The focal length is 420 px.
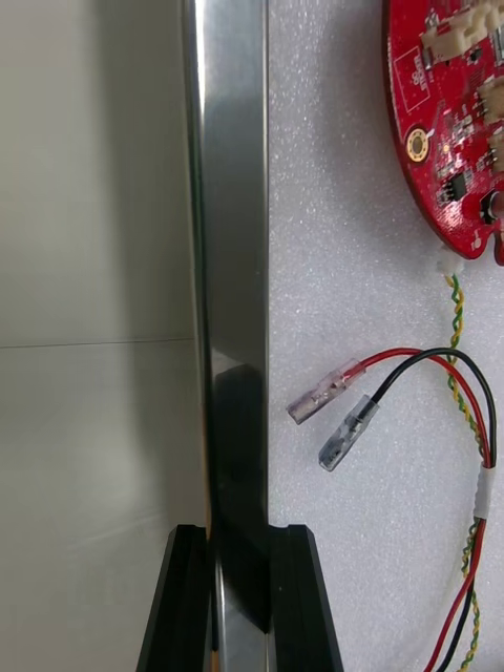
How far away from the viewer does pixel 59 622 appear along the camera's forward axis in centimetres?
13.7

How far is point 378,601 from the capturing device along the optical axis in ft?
0.652

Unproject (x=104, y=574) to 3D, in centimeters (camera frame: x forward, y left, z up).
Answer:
(13.8, 4.7, -8.1)

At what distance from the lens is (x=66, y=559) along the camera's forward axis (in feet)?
0.432

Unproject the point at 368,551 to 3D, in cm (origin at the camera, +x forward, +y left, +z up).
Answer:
(18.4, -5.6, -9.7)

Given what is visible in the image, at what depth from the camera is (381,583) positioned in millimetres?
196

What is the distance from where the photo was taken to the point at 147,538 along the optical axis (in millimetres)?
140

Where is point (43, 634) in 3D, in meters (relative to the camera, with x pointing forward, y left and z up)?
(0.137, 0.067, -0.100)

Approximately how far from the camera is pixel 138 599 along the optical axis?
0.146m

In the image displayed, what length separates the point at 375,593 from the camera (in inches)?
7.71

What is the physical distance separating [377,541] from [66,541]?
5.18 inches

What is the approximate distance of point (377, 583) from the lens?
19.4 centimetres

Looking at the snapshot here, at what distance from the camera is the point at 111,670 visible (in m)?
0.151
